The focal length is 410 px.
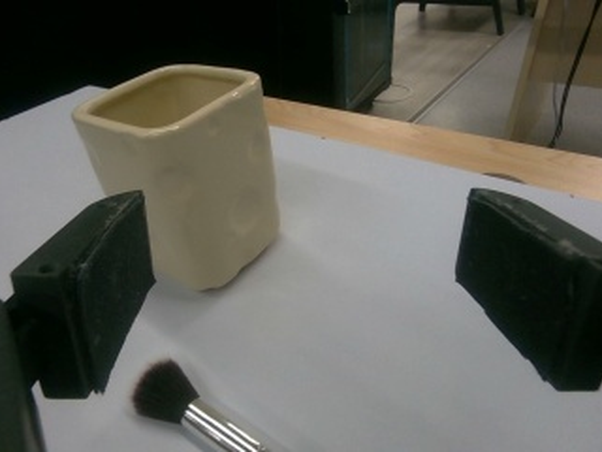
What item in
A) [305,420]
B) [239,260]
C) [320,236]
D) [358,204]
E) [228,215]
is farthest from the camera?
[358,204]

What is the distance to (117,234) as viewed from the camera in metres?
0.08

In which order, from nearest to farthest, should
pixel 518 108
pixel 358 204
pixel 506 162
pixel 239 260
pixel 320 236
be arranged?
pixel 239 260 < pixel 320 236 < pixel 358 204 < pixel 506 162 < pixel 518 108

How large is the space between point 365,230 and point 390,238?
0.056 feet

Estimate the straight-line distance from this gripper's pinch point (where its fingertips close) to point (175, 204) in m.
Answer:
0.11

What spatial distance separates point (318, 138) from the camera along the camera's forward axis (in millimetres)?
387

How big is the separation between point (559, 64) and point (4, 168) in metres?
1.40

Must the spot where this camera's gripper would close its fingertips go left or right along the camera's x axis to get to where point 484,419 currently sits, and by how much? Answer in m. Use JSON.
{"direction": "right", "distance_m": 0.074}

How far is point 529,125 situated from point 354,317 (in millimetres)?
1548

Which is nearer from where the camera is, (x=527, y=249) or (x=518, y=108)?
(x=527, y=249)

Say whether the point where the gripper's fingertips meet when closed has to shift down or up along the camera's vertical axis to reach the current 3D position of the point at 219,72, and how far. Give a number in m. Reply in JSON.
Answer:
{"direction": "up", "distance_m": 0.094}

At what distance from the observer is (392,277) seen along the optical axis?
24.1cm

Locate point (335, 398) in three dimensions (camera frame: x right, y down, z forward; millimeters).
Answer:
(15, 78, 185)

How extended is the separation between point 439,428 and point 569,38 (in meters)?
1.37

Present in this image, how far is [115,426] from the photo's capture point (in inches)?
7.15

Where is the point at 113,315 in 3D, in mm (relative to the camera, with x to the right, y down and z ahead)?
(-37, 18, 79)

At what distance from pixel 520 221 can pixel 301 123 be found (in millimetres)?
393

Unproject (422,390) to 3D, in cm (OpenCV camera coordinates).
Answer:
(5.4, 7.3, 18.5)

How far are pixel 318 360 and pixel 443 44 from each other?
254.6 centimetres

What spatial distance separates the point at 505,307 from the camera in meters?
0.09

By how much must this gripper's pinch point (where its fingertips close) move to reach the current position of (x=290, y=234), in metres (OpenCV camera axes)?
(-0.009, -0.001, 0.166)

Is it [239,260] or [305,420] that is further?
[239,260]

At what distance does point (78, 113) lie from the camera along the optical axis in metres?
0.20

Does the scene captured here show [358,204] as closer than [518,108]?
Yes

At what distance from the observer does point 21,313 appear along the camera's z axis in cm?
6.5

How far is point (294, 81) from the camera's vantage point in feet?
4.51

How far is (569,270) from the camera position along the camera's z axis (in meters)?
0.07
